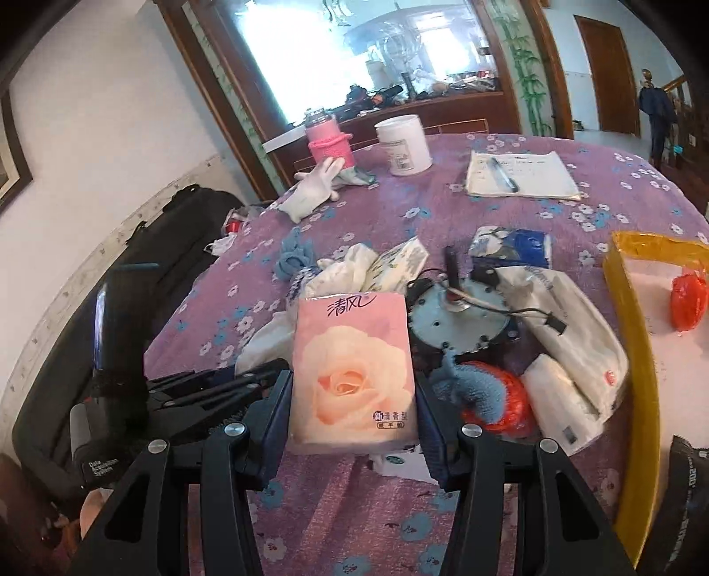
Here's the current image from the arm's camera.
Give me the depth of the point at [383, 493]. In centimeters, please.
Around 13.0 cm.
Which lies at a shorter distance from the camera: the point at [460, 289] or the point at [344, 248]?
The point at [460, 289].
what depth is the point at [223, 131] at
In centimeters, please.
Around 124.9 cm.
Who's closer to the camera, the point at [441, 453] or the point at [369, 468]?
The point at [441, 453].
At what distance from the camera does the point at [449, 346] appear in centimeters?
Around 12.9 cm.
